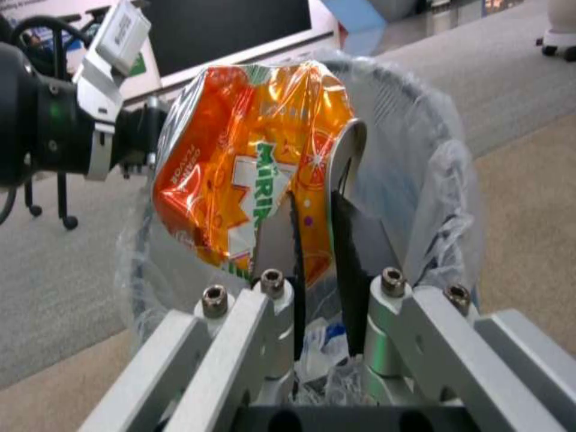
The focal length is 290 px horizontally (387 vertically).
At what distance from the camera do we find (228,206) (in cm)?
14.3

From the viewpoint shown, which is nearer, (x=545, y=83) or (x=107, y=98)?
(x=107, y=98)

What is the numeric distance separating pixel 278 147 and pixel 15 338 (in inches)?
39.87

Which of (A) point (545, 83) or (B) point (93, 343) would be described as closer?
(B) point (93, 343)

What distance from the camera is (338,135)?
0.134 meters

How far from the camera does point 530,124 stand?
42.95 inches

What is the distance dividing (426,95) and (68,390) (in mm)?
776

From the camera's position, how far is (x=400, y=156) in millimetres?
241

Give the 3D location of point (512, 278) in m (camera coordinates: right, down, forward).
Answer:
(0.446, 0.091, 0.583)

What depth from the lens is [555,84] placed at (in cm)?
135.2

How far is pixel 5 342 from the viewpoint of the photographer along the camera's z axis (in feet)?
2.552

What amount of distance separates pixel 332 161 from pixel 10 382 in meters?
0.906

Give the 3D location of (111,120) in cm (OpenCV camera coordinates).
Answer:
(-12.2, -5.0, 19.7)

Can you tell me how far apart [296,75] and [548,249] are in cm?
73.3

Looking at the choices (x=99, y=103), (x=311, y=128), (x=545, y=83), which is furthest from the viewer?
(x=545, y=83)

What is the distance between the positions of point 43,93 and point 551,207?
3.150 ft

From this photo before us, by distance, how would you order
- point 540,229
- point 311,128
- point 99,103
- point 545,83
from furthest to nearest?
1. point 545,83
2. point 540,229
3. point 99,103
4. point 311,128

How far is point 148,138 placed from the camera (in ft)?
0.686

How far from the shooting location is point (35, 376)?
0.664m

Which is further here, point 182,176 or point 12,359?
point 12,359

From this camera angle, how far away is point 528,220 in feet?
2.297

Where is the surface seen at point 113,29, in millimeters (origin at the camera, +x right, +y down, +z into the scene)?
(-132, -105, 213)

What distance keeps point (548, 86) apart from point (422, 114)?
5.398 ft
